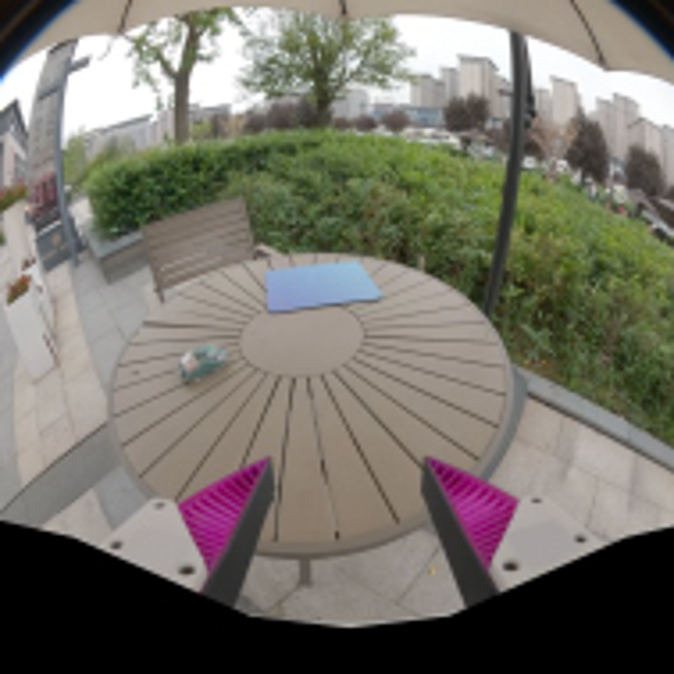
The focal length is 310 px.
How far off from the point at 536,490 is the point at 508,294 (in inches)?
41.68

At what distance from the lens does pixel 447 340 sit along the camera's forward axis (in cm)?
58.2

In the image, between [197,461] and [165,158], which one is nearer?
[197,461]

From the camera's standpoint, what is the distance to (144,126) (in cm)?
369.4

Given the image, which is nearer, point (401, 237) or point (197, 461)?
point (197, 461)

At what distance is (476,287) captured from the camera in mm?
1740

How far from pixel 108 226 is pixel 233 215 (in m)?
2.56

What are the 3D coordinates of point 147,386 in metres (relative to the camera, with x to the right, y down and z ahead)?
(-0.343, 0.087, 0.484)

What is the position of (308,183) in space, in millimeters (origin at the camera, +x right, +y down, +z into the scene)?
(-278, -1437, 2670)

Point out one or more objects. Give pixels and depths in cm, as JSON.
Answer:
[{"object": "mouse", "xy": [205, 361], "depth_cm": 50.6}, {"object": "dark pole", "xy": [511, 169], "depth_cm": 78.6}, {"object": "flat blue rectangular mat", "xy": [319, 287], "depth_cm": 74.8}, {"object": "broad green hedge", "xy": [486, 215], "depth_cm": 155.7}, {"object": "chair", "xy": [201, 240], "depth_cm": 118.1}]

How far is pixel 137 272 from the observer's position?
9.097 feet

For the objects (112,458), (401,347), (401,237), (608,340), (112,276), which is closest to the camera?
(401,347)

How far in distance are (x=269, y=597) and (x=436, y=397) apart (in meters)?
0.91

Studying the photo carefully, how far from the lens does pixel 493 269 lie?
3.327ft

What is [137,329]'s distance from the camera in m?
0.62

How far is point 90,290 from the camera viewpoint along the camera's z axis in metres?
2.54

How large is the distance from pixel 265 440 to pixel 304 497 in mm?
103

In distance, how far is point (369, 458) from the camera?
38.5 centimetres
